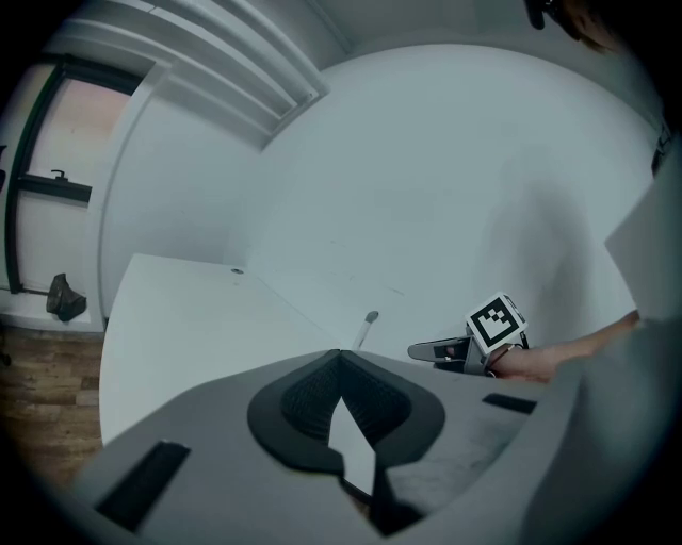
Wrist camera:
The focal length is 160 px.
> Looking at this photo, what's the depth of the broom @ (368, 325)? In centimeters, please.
49.3 centimeters
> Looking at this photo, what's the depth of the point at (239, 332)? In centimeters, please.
38.0 centimeters
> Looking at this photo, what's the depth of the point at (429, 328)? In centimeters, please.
40.0 centimeters
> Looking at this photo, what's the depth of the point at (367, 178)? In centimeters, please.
54.7 centimeters
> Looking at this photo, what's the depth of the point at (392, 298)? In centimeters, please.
46.3 centimeters
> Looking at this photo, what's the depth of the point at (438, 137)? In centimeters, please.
41.5 centimeters
